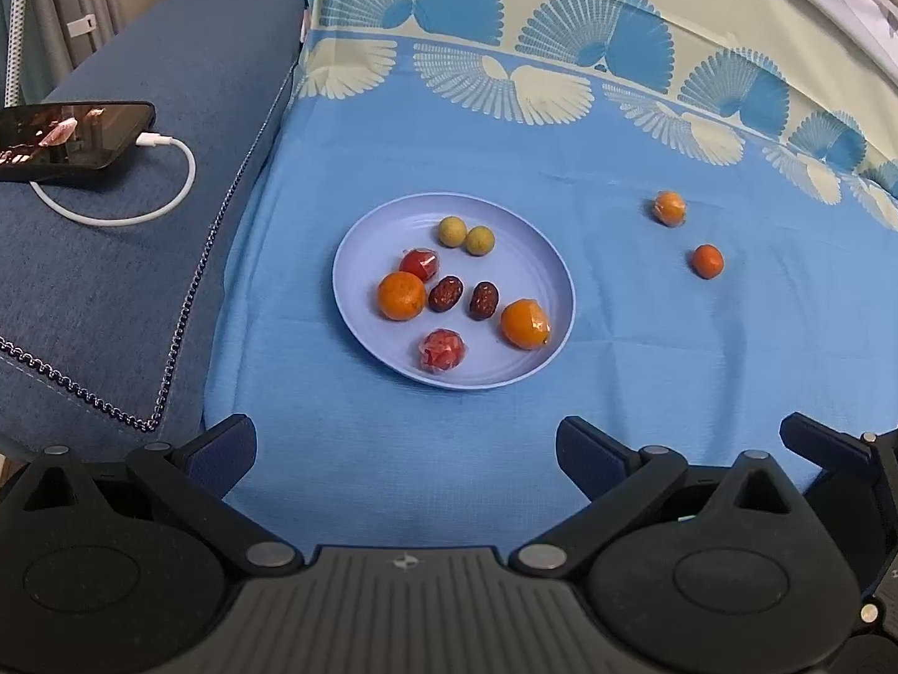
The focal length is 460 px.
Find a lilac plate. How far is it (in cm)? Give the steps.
Pixel: (524, 266)
Opposite edges: (336, 252), (571, 330)
Span in pixels = √((571 − 336)² + (330 − 252)²) = 248 px
True span ≈ 20.0 cm
Depth = focal length × true span / span in pixels = 460 × 20.0 / 248 = 37.1 cm
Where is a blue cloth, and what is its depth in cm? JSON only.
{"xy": [808, 322], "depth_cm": 40.7}
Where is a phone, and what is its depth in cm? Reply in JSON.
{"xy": [51, 140], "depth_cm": 21.7}
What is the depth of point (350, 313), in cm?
35.3
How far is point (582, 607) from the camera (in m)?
0.05
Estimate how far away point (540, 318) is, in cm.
34.7
